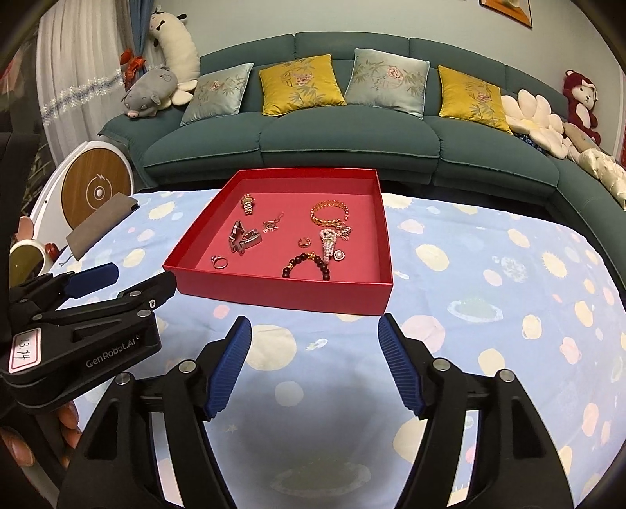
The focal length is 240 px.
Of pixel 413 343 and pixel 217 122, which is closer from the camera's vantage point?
pixel 413 343

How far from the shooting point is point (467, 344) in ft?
0.634

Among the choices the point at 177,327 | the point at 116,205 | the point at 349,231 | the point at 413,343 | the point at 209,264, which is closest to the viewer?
the point at 413,343

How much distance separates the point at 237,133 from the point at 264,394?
0.992 metres

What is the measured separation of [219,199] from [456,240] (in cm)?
35.9

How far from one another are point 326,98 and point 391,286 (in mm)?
1148

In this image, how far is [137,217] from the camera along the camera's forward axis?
1.370 ft

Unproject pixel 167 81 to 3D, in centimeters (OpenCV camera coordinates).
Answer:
(-86.8, -102.8, 95.8)

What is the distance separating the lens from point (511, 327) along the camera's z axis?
0.195 metres

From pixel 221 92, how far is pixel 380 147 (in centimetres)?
95.9

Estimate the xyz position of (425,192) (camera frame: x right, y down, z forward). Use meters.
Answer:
(0.518, -0.281, 0.998)

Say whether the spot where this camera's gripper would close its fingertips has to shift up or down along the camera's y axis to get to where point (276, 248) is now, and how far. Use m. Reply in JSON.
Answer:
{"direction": "up", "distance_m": 0.044}

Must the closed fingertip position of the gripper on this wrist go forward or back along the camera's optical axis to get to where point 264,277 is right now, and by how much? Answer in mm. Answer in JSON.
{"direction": "forward", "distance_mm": 82}

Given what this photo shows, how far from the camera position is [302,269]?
28.4 centimetres

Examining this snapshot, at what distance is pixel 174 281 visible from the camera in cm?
14.4

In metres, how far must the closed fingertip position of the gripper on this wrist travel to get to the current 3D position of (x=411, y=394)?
0.069

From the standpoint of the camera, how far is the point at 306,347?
0.694 ft

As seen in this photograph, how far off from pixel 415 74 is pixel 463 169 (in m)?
0.616

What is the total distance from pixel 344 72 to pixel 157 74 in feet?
3.635

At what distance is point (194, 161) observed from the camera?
93.6 centimetres

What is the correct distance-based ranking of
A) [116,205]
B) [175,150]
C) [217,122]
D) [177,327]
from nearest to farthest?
[177,327] → [116,205] → [175,150] → [217,122]

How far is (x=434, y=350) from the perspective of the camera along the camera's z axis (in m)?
0.196

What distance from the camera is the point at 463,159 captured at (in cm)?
73.6

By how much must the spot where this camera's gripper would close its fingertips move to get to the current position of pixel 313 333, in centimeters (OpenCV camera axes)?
(-0.1, 3.9, 9.3)

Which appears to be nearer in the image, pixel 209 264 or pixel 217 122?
pixel 209 264

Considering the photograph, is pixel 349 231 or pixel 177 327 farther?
pixel 349 231

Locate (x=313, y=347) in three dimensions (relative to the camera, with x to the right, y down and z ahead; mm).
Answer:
(1, 86, 211)
